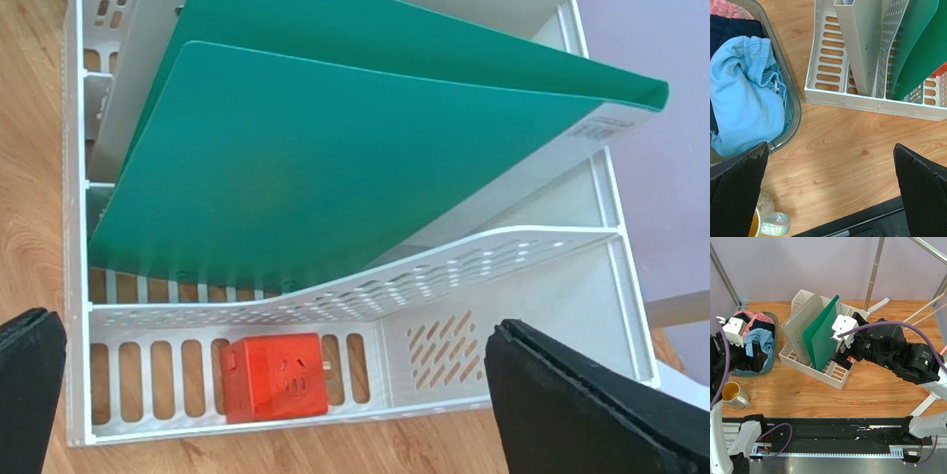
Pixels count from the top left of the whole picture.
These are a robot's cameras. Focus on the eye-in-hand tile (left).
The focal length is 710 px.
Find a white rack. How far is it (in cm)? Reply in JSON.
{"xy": [82, 183], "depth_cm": 45.7}
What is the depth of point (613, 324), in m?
0.378
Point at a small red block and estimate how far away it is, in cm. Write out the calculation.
Location: (275, 377)
Edge pixels: (221, 382), (326, 373)
Apparent span = sqrt((326 - 221)^2 + (382 - 373)^2) = 105 px
True span: about 7.8 cm
Distance from the camera = focal length * true span / apparent span = 710 * 7.8 / 105 = 52.7 cm
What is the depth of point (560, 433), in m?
0.108
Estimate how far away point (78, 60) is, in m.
0.482
